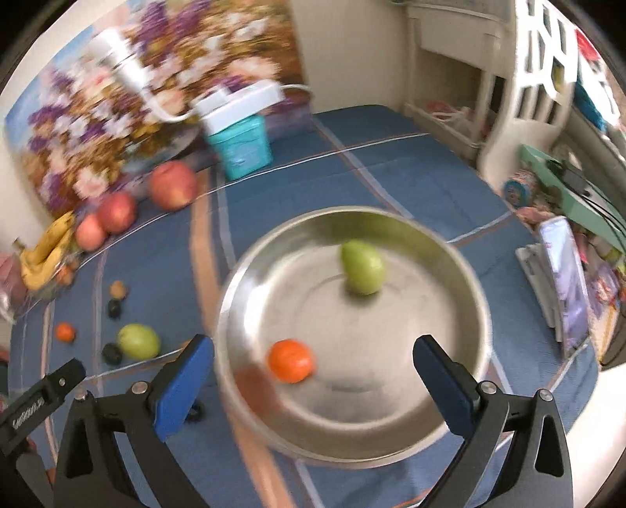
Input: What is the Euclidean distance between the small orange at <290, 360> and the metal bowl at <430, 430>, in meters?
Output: Approximately 0.122 m
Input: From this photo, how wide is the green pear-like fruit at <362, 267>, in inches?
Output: Approximately 1.5 in
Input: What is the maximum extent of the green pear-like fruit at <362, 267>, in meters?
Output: Approximately 0.054 m
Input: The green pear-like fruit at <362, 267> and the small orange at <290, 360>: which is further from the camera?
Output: The green pear-like fruit
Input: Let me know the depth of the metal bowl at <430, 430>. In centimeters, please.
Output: Approximately 13.0 cm
